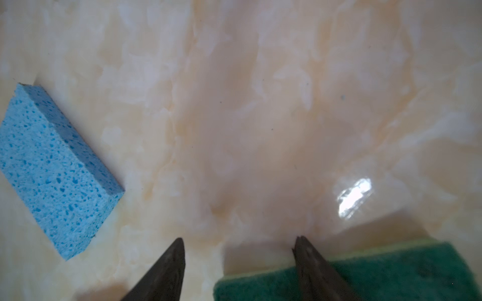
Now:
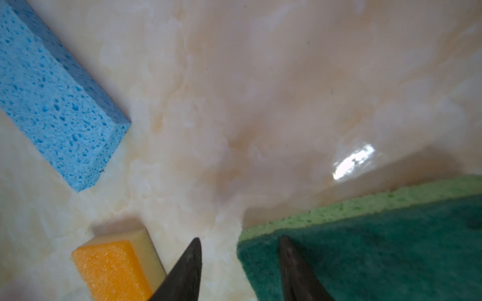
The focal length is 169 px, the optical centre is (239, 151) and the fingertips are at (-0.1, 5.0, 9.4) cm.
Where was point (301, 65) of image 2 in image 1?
[268, 146]
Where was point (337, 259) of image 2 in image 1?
out of view
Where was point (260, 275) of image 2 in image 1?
out of view
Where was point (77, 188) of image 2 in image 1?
[67, 256]
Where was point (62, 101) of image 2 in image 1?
[64, 175]
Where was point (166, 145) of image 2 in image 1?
[155, 212]
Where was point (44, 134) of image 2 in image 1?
[43, 203]
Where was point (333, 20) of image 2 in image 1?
[289, 114]
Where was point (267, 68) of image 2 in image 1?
[241, 147]
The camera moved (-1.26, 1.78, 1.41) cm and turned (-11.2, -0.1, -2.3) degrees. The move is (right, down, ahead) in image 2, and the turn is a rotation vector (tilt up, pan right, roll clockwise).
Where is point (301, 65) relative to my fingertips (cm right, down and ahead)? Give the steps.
Match in image 1: (268, 146)
Lens distortion: small
Without the rotation = (268, 146) rotated by (11.2, 0.1, 2.3) degrees = (270, 114)
Shift in y = 114 - 65 = 49 px
Pixels from centre = 114 - 151 = -37 px
Depth = (focal length * move down - pixels from centre * move ahead) / shift = (169 * 1.78 - (-37) * 1.41) / 49 = (300.82 - (-52.17)) / 49 = 352.99 / 49 = 7.2 cm
Right of the camera: about 2.7 cm
Down from the camera: about -3.4 cm
From the fingertips = (right, down, depth) - fingertips = (2.7, -3.4, 7.2) - (-0.1, 5.0, 9.4) = (2.8, -8.4, -2.2) cm
Between the fingers? no
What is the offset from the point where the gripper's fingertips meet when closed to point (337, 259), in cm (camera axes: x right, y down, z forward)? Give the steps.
Match in image 1: out of view, so can't triangulate
Depth by eye: about 8.3 cm
Right of the camera: about 4.8 cm
Down from the camera: about 5.0 cm
From the fingertips = (right, down, depth) - fingertips = (4.8, 5.0, 8.3) - (-0.1, 5.0, 9.4) = (4.9, 0.0, -1.1) cm
Between the fingers? maybe
